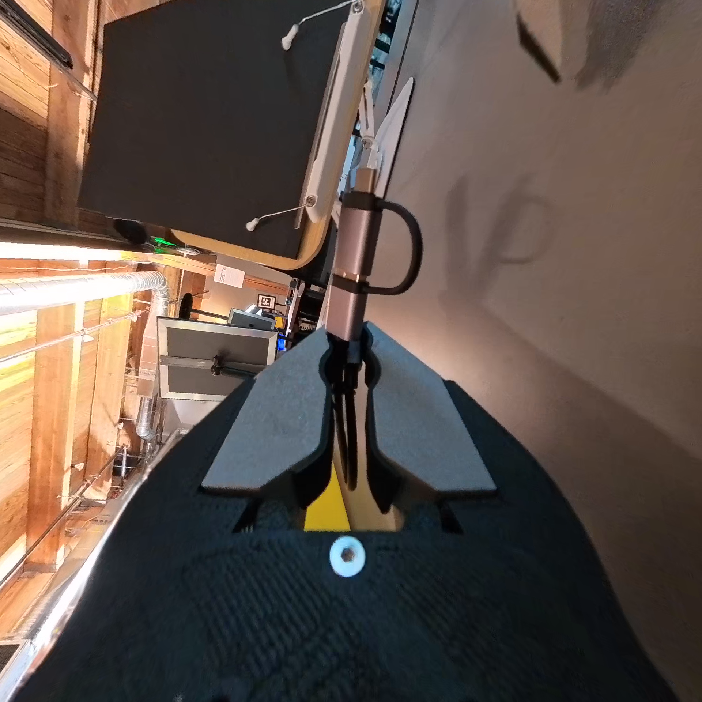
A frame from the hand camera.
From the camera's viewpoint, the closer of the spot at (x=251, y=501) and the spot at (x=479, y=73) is the spot at (x=251, y=501).
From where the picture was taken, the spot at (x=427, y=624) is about 0.043 meters away.
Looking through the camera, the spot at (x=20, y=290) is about 2.195 meters away.
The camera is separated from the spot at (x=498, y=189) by 0.166 meters.
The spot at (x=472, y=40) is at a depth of 0.240 meters.
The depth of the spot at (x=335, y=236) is 1.903 meters.
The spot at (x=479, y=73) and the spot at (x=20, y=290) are 3.242 meters apart.
